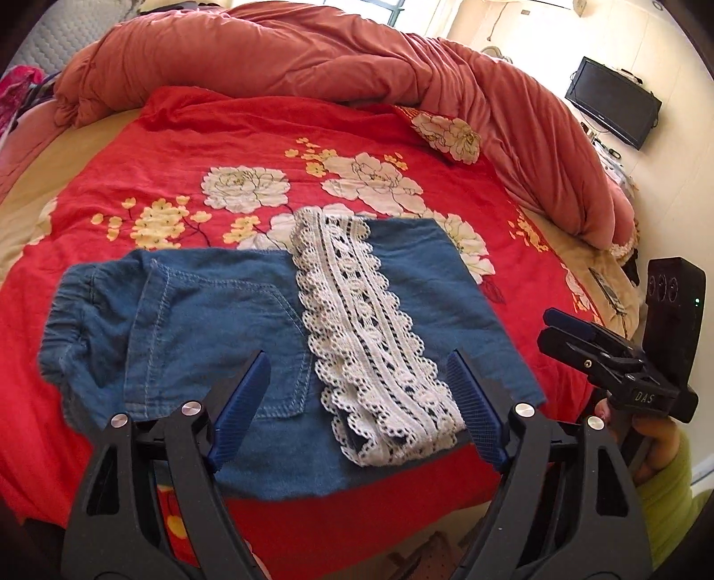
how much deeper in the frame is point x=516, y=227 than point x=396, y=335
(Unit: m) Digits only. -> 0.250
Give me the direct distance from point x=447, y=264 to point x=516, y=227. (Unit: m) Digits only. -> 0.279
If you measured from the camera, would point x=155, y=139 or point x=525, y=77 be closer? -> point x=155, y=139
